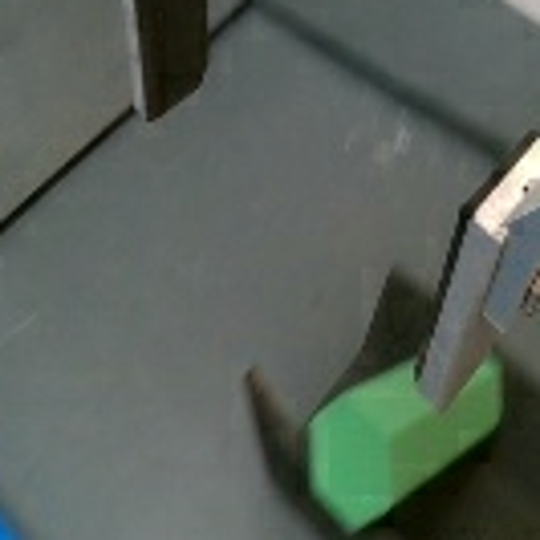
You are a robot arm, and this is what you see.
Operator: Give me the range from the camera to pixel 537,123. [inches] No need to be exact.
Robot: 16 in
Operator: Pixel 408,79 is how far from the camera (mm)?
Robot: 457 mm
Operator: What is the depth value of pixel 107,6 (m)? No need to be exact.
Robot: 0.49 m
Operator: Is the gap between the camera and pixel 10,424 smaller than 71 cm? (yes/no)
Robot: yes
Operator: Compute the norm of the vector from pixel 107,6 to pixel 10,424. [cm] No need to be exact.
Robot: 25 cm
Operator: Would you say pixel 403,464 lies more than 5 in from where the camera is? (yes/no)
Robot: yes
